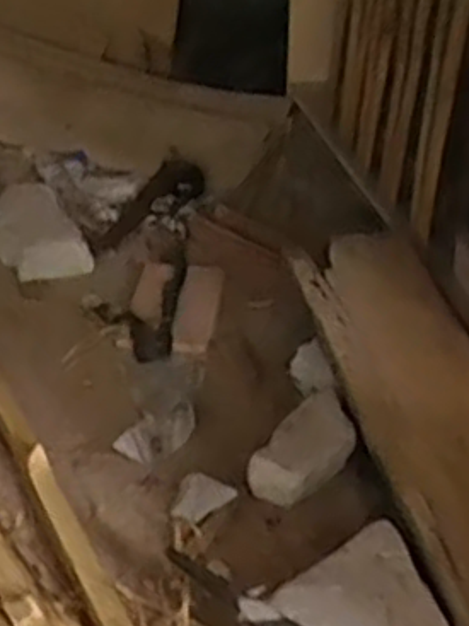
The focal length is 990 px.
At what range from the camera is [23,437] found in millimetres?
1225

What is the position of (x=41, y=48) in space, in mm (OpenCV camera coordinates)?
(-391, -537, 2009)

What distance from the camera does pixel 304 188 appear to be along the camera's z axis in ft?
5.698

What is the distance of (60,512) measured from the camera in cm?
111.3

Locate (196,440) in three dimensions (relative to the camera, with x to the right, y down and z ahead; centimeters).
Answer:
(-4.7, 16.0, 126.0)

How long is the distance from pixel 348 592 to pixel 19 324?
0.639m

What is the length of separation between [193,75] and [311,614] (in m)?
1.395

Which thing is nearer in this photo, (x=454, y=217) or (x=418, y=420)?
(x=418, y=420)

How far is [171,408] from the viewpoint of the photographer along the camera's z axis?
1.265 meters

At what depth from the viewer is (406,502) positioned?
1.044 metres

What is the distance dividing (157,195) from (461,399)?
2.279 ft

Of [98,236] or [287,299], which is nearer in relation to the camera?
[287,299]

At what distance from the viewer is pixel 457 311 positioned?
49.49 inches

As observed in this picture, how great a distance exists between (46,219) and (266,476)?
611 millimetres

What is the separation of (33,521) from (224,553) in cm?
21.8

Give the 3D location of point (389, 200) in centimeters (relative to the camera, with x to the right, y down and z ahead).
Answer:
(23.8, -17.3, 150.9)

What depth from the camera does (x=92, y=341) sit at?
138.4cm

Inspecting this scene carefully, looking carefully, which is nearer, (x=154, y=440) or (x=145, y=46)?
(x=154, y=440)

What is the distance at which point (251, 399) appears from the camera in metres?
1.262

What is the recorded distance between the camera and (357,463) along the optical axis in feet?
3.789

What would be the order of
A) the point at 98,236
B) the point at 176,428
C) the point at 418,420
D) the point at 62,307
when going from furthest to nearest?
the point at 98,236, the point at 62,307, the point at 176,428, the point at 418,420

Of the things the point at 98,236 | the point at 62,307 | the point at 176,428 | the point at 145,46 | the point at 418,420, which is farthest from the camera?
the point at 145,46

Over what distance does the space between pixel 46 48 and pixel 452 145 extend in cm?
101.4
